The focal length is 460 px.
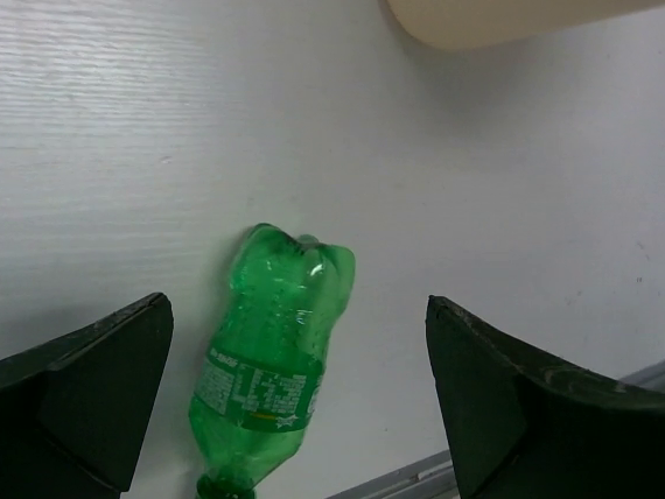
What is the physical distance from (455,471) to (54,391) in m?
0.10

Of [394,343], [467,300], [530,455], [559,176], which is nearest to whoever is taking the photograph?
[530,455]

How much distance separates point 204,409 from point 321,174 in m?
0.14

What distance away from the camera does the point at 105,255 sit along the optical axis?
21.4cm

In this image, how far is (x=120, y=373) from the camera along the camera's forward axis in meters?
0.11

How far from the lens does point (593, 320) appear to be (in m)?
0.45

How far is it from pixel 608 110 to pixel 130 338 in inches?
17.27

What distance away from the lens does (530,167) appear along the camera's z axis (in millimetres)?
365

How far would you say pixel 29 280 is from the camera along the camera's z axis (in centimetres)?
19.9

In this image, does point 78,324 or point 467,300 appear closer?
point 78,324

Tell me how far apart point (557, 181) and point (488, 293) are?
0.373ft

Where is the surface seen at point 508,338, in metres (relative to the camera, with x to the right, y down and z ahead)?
(0.039, 0.020, 0.103)

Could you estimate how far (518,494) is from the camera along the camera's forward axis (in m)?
0.08

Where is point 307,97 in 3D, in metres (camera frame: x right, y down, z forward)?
(-0.014, -0.085, 0.256)

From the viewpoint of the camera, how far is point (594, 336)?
454 millimetres

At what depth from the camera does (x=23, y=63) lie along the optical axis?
0.609 ft

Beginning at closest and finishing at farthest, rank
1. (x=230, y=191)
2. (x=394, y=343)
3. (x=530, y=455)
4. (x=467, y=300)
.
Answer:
(x=530, y=455)
(x=230, y=191)
(x=394, y=343)
(x=467, y=300)

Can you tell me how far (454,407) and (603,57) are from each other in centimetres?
39.3

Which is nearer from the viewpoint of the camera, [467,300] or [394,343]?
[394,343]

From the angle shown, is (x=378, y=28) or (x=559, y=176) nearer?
(x=378, y=28)

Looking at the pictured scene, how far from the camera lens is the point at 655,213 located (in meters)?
0.48

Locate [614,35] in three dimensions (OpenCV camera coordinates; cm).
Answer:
(23.8, -18.1, 39.6)

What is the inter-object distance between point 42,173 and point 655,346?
1.981 feet
